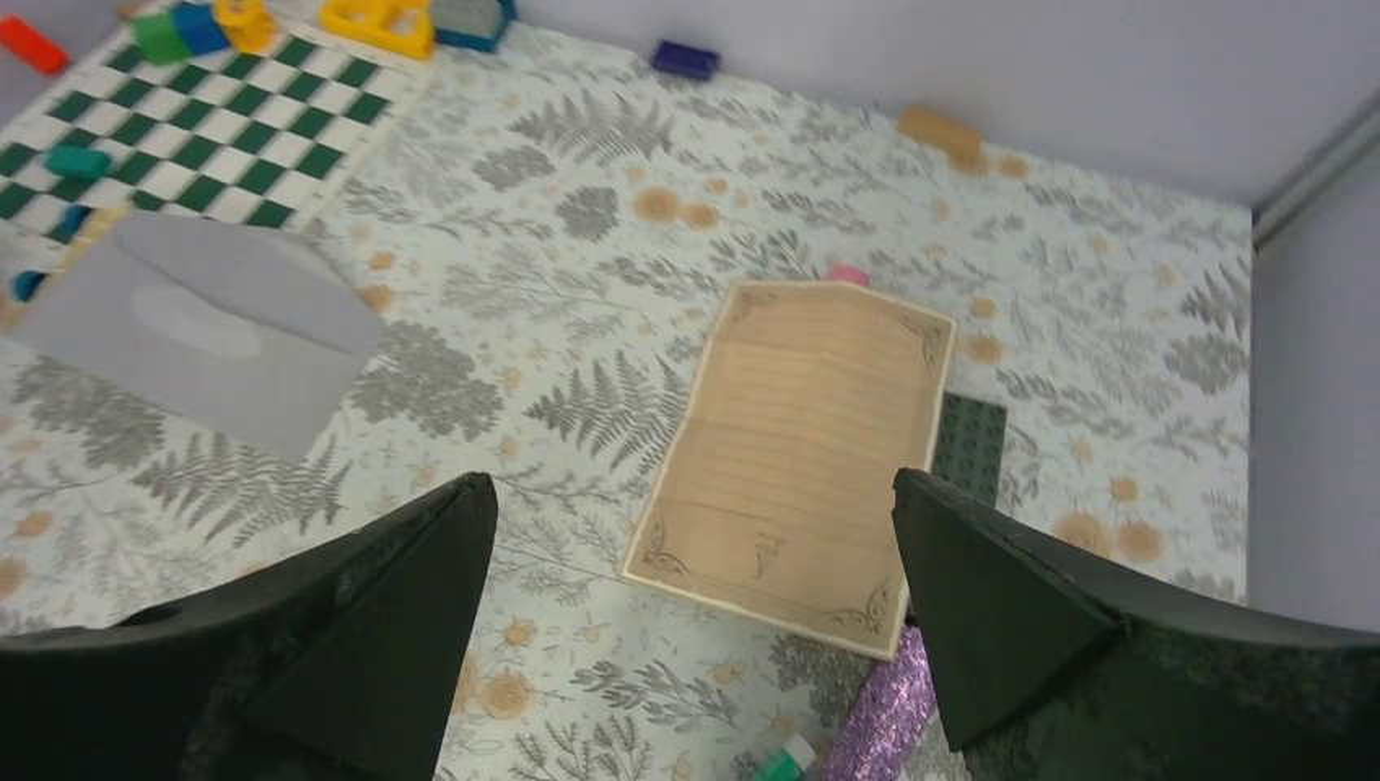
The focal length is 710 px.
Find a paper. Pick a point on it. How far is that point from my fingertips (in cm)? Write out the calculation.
Where the fingertips would meet: at (692, 485), depth ≈ 14.9 cm
Paper: at (764, 537), depth ≈ 46.4 cm
Forward = object depth - fingertip depth = 46.4 - 14.9 = 31.5 cm
Right of the fingertips ≈ 4.5 cm
Down from the fingertips ≈ 7.3 cm
Total distance = √(forward² + right² + down²) = √(31.5² + 4.5² + 7.3²) = 32.6 cm
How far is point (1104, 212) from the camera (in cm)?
62.0
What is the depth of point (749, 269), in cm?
59.1
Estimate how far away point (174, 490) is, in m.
0.503
